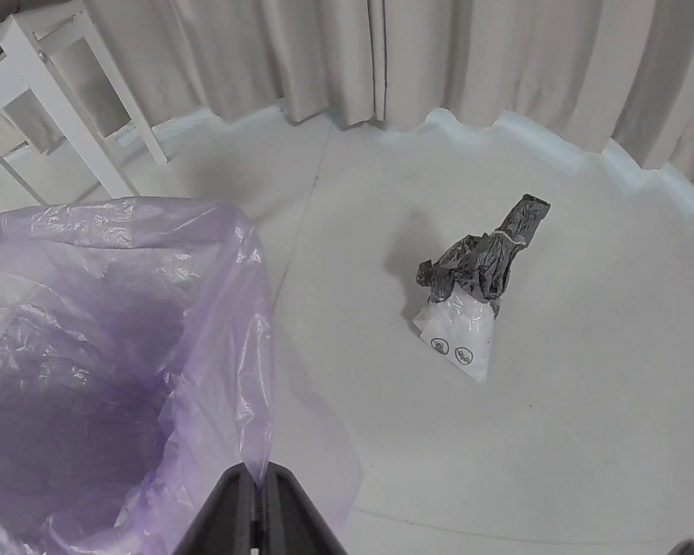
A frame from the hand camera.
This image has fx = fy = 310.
Relative to the camera, is the spot at pixel <480, 260> nearer than the spot at pixel <542, 323>?
Yes
Relative to the camera, is the spot at pixel <536, 313> nearer than the spot at pixel <248, 132>?
Yes
Relative to the camera, is the spot at pixel <248, 120> nearer than the spot at pixel <457, 548>?
No
For the log: distance between the spot at pixel <248, 132> and the spot at pixel <480, 260>? Answer in a sentence.
From the spot at pixel <248, 132> to the spot at pixel <480, 260> it is 0.617 metres.
The spot at pixel <58, 146> is how far from the camera? Answer in a sentence.
The z-distance from the camera to the spot at pixel <58, 146> is 0.796 metres.
Tell me how far it is between the spot at pixel <248, 120> and the spot at pixel <542, 323>. Answer in a sentence.
The vector from the spot at pixel <248, 120> to the spot at pixel <542, 323> has a length of 0.735 metres.
What's the as-the-crow-flies distance from the spot at pixel <536, 313> to the spot at pixel <457, 548>? Answer in a sentence.
The spot at pixel <457, 548> lies at a distance from the spot at pixel <536, 313> of about 0.311 metres.
